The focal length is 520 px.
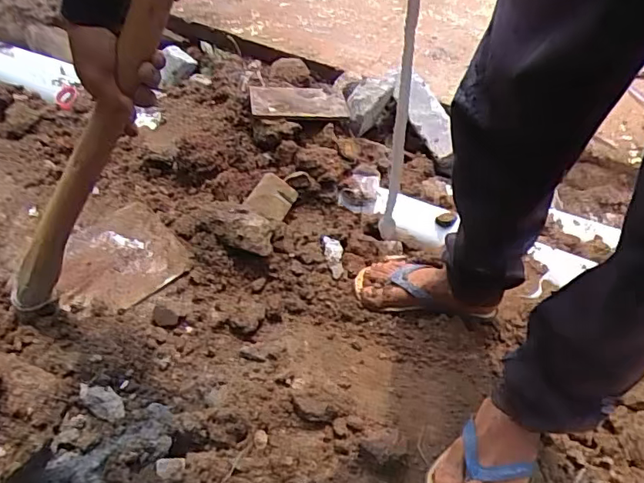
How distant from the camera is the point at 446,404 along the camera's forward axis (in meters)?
0.775

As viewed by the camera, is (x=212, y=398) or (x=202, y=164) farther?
(x=202, y=164)

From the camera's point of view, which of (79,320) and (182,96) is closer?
(79,320)

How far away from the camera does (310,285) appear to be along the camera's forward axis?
35.64 inches

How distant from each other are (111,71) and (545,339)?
1.930 feet

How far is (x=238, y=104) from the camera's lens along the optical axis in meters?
1.179

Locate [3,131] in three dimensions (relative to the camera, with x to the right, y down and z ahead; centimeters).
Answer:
(-70.8, -24.6, 116.2)

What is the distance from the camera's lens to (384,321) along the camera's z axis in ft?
2.859

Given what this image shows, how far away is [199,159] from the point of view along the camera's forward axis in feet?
3.350

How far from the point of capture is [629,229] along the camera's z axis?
0.489 meters

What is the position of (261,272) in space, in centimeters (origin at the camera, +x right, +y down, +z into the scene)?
(-10.7, 5.5, 92.2)

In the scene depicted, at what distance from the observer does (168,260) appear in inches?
36.40

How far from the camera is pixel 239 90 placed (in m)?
1.215

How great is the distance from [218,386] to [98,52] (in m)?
0.482

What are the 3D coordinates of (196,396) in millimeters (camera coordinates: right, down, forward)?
(-183, 227, 766)

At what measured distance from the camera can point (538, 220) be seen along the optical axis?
782 mm

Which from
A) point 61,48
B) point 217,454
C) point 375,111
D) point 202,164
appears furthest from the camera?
point 61,48

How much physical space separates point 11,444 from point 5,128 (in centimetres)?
93.4

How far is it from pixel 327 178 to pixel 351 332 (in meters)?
0.343

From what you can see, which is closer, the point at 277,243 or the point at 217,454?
the point at 217,454

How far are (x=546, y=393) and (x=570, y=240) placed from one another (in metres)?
0.483

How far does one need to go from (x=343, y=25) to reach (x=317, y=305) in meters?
0.889

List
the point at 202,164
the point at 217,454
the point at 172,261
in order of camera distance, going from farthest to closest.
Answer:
the point at 202,164, the point at 172,261, the point at 217,454
